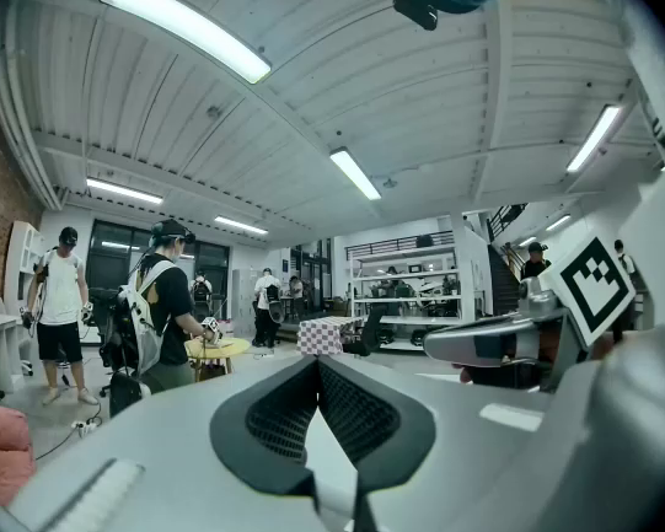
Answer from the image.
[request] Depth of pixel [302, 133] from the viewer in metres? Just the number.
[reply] 1.59
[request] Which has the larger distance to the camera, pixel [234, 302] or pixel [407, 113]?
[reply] pixel [234, 302]
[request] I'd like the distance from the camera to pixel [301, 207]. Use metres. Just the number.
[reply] 3.67
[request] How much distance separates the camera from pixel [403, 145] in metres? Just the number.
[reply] 2.08
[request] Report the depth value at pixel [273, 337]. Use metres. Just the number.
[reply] 3.82
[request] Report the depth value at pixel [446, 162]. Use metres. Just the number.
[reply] 2.34
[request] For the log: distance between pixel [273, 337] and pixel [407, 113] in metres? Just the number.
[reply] 4.45
